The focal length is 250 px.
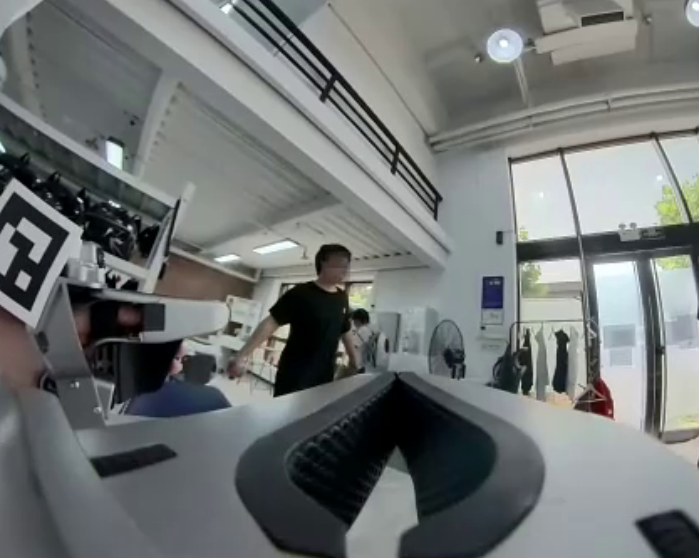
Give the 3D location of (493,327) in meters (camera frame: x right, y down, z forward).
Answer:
(1.745, 0.642, 2.798)

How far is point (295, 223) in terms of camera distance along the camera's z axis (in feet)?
11.801

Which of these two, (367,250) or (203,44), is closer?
(203,44)

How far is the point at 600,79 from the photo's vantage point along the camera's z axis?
203.1 centimetres

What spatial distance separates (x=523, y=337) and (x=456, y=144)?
3240 mm

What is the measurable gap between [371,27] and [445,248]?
350.6cm

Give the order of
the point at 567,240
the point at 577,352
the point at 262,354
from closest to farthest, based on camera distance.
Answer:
the point at 577,352 → the point at 567,240 → the point at 262,354

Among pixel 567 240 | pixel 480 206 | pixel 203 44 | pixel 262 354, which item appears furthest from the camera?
pixel 262 354

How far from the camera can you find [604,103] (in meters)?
1.920

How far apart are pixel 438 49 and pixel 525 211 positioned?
302.7 cm

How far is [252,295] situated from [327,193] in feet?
16.052

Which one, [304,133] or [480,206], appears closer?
[304,133]

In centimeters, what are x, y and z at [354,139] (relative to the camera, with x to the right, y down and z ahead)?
(1.0, -125.9, 211.5)

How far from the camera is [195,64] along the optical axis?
4.062 feet

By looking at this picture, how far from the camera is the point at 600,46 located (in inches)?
56.19

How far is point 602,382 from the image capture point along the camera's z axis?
178.9cm

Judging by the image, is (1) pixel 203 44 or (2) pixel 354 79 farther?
(2) pixel 354 79

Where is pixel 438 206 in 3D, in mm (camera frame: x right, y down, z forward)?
(1434, -1175, 3853)

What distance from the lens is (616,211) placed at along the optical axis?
212.4 centimetres

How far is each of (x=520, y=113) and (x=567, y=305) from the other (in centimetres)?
288.9

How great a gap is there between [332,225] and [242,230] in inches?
71.85

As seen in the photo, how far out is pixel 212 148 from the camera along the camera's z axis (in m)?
2.411

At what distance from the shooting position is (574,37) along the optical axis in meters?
1.547
